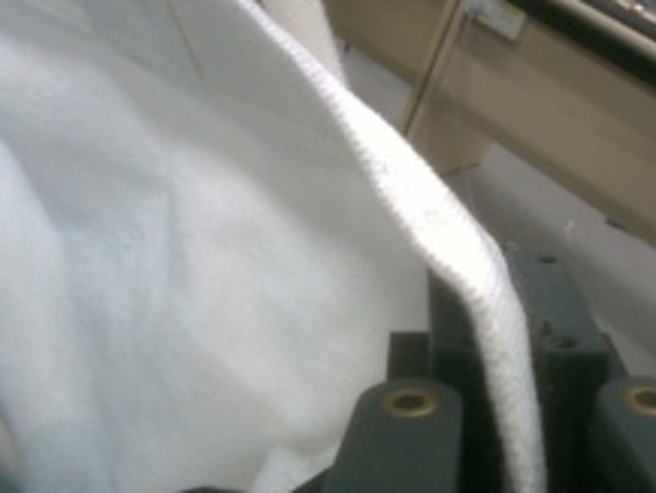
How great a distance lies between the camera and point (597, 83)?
148.2 centimetres

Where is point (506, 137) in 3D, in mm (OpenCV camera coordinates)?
(477, -291, 1709)

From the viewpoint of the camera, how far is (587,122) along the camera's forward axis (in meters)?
1.529

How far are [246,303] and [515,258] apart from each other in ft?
0.240

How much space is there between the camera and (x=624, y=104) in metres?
1.451

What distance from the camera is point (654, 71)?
38.56 inches

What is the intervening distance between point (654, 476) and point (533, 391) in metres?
0.023

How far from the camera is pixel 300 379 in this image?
151mm

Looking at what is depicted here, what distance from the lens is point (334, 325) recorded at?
0.473ft

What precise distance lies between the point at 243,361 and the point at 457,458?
0.103m

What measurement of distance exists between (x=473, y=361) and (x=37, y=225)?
0.148 m

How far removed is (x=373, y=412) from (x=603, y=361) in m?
0.028

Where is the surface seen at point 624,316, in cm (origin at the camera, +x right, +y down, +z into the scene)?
(88.0, 20.8, 184.7)

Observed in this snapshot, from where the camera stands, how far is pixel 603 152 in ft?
5.011

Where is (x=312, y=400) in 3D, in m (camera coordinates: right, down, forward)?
(-0.003, 0.035, 0.150)

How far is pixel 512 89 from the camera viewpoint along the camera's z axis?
5.395 ft

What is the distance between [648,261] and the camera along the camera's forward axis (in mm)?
2139
